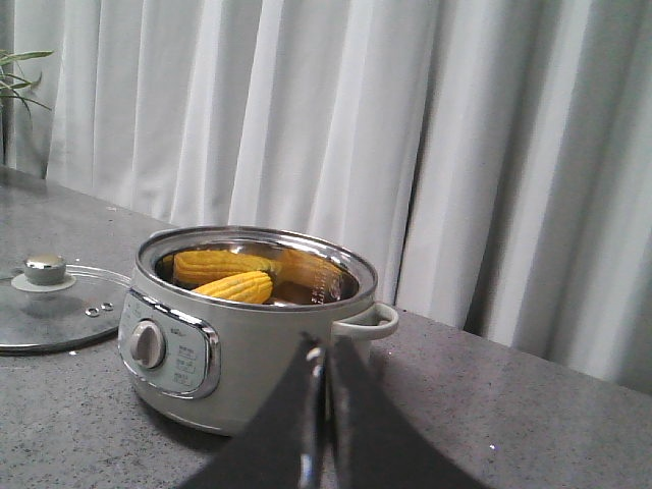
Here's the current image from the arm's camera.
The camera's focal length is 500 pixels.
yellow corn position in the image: (236, 286)
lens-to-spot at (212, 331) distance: 400mm
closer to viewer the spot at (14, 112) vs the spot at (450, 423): the spot at (450, 423)
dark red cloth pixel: not in frame
